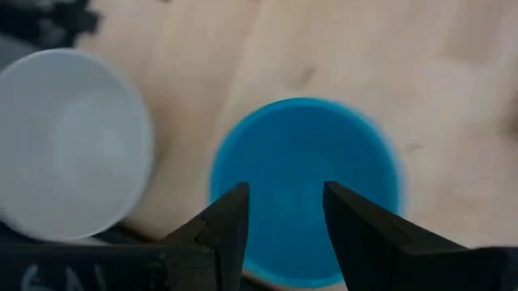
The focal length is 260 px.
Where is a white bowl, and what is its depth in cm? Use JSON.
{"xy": [76, 132], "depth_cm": 29.7}
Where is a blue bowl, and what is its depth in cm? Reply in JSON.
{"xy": [304, 142], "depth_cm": 25.7}
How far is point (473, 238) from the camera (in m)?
0.256
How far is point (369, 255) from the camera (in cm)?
6.9
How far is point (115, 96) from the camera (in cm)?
28.8
